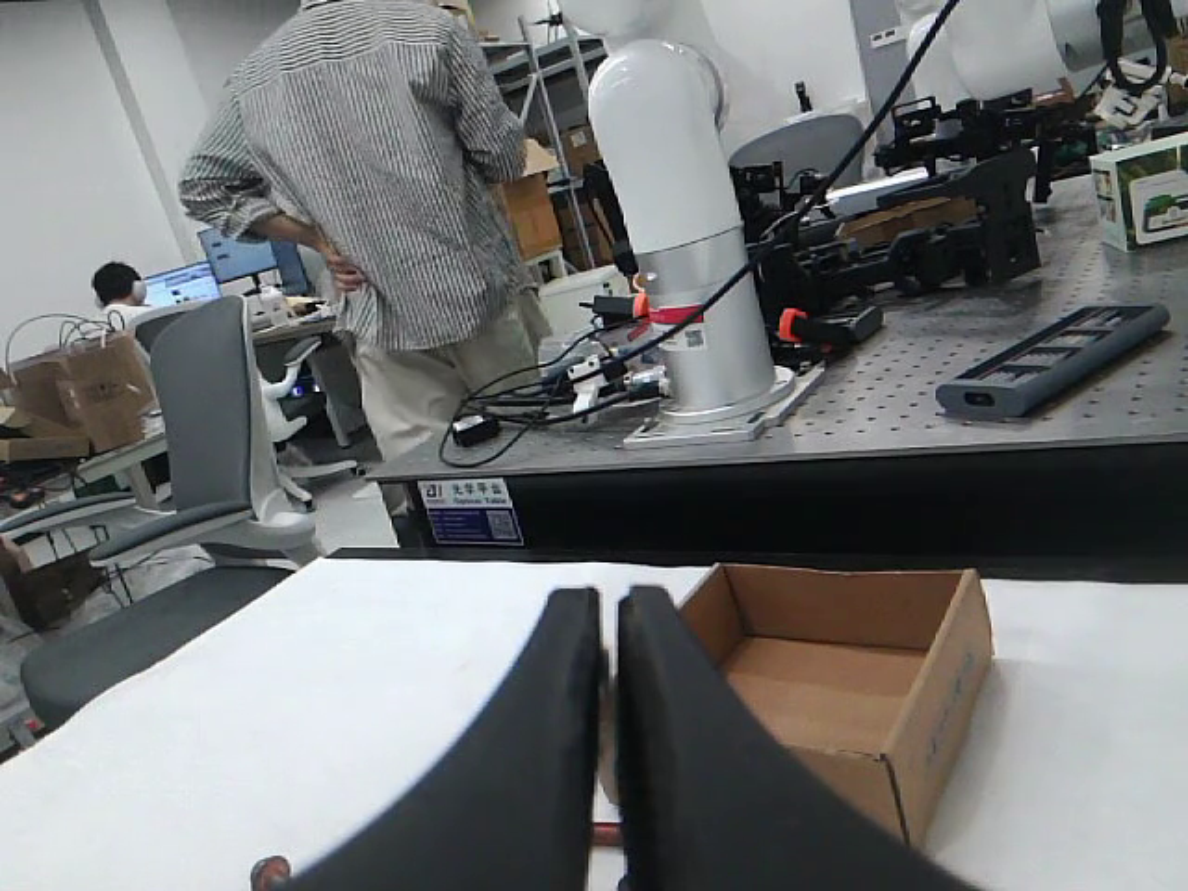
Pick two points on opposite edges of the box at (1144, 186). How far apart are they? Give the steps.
Physical size ≈ 10.6 cm
Edges: (1138, 144), (1154, 243)
Size in the image = √((1154 − 1138)² + (243 − 144)²) = 100 px
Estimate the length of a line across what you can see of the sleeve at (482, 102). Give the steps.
Physical size ≈ 8.9 cm
Edges: (455, 114), (501, 94)
Size in the image = √((501 − 455)² + (114 − 94)²) = 50 px
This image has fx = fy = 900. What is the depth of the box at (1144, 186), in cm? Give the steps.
Depth = focal length × physical size ÷ size in the image = 900 × 10.6 ÷ 100 = 95.4 cm
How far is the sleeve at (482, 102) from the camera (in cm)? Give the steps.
Depth = focal length × physical size ÷ size in the image = 900 × 8.9 ÷ 50 = 160.2 cm
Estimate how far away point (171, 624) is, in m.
1.627
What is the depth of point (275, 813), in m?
0.514
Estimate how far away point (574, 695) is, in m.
0.087
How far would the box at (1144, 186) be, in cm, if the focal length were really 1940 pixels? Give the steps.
Depth = focal length × physical size ÷ size in the image = 1940 × 10.6 ÷ 100 = 205.6 cm
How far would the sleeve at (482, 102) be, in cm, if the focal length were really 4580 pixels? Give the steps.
Depth = focal length × physical size ÷ size in the image = 4580 × 8.9 ÷ 50 = 815.2 cm
